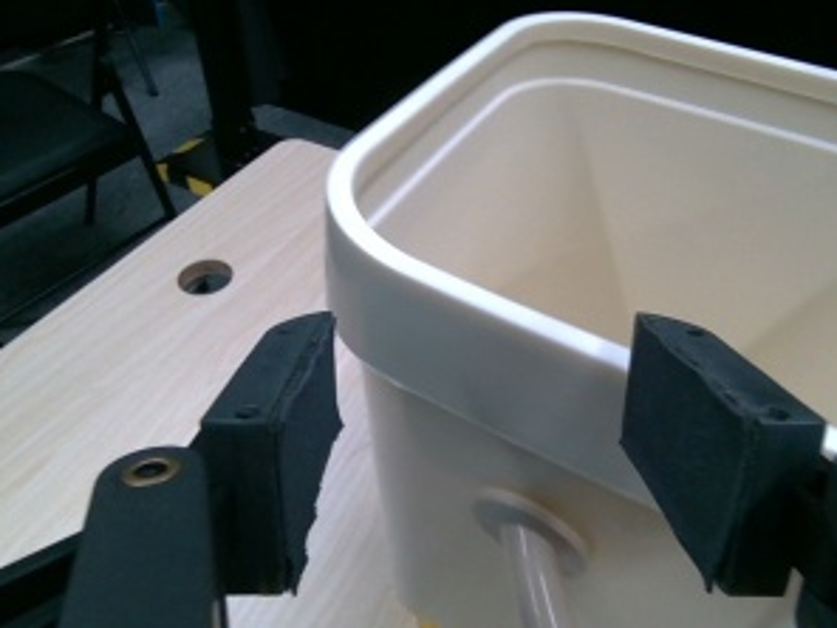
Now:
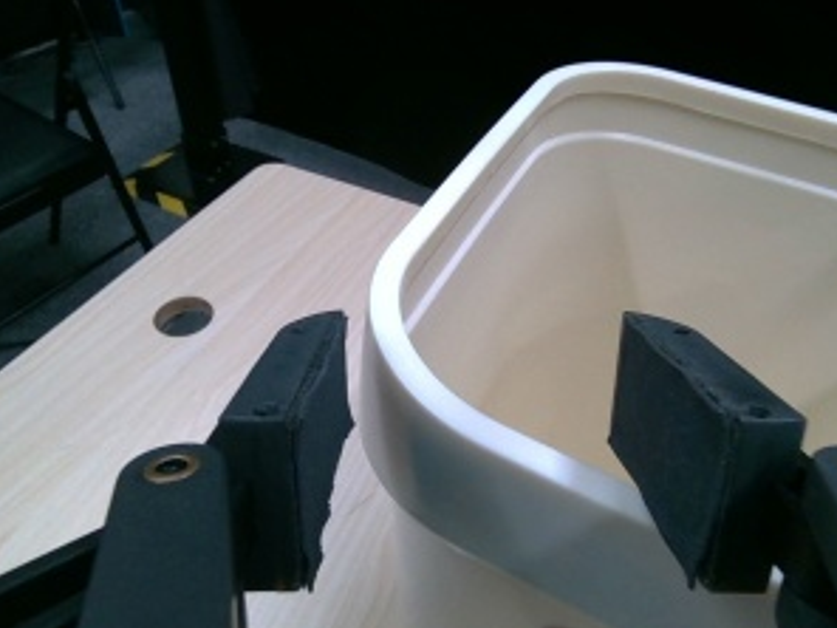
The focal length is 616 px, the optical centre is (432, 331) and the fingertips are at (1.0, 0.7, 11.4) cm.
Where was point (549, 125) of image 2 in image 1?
[513, 72]
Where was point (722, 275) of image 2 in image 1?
[679, 210]
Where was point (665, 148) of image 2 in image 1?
[624, 93]
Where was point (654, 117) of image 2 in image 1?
[613, 64]
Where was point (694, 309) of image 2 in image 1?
[658, 247]
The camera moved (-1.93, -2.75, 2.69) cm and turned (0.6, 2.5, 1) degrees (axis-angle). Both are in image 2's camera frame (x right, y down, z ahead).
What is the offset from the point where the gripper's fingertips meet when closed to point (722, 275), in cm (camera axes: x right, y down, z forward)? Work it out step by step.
In image 1: (679, 210)
Lens distortion: small
Corrected for the turn = (679, 210) rotated by (-0.6, -2.5, -1) degrees = (646, 215)
Disparity in x = 646 - 722 = -76 px
Pixels from centre = 646 - 432 = 214 px
Depth = (focal length * move right - pixels from centre * move ahead) / disparity = (616 * (-1.93) - 214 * 2.69) / (-76) = (-1188.88 - 575.66) / (-76) = -1764.54 / (-76) = 23.2 cm
Right of the camera = (x - centre x) * depth / focal length = (722 - 432) * 23.2 / 616 = 10.9 cm
Down from the camera = (y - centre y) * depth / focal length = (275 - 331) * 23.2 / 616 = -2.1 cm
Offset = (right, down, depth) - fingertips = (10.9, -2.1, 23.2) - (1.0, 0.7, 11.4) = (9.9, -2.8, 11.8) cm
Between the fingers? no
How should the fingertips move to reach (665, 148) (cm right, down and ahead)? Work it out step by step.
In image 1: (624, 93)
Lens distortion: small
Corrected for the turn = (624, 93) rotated by (-0.6, -2.5, -1) degrees = (590, 100)
Disparity in x = 590 - 665 = -75 px
Pixels from centre = 590 - 432 = 158 px
Depth = (focal length * move right - pixels from centre * move ahead) / disparity = (616 * (-1.93) - 158 * 2.69) / (-75) = (-1188.88 - 425.02) / (-75) = -1613.9 / (-75) = 21.5 cm
Right of the camera = (x - centre x) * depth / focal length = (665 - 432) * 21.5 / 616 = 8.1 cm
Down from the camera = (y - centre y) * depth / focal length = (148 - 331) * 21.5 / 616 = -6.4 cm
Offset = (right, down, depth) - fingertips = (8.1, -6.4, 21.5) - (1.0, 0.7, 11.4) = (7.1, -7.1, 10.1) cm
Between the fingers? no
